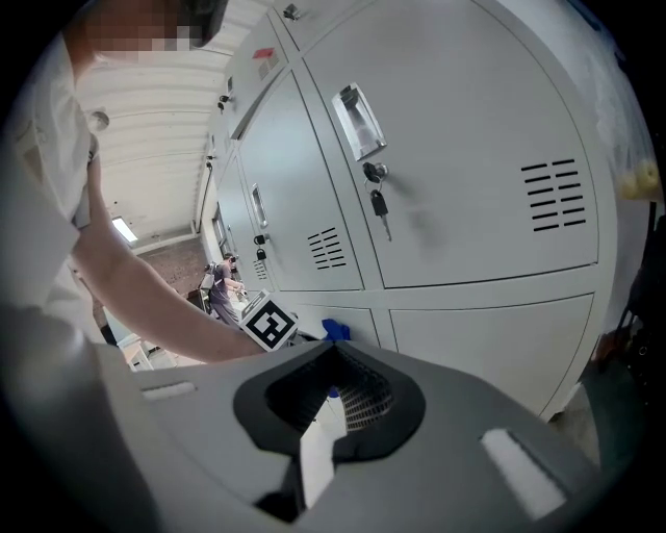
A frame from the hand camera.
Input: Camera distance of pixel (424, 180)?
Output: 0.135 m
Input: Which object, pixel (318, 180) or pixel (463, 260), has more distance to the camera?
Output: Pixel (318, 180)
Input: Does the camera see the recessed handle at (358, 119) from a shorter distance than pixel (319, 283)?
Output: Yes
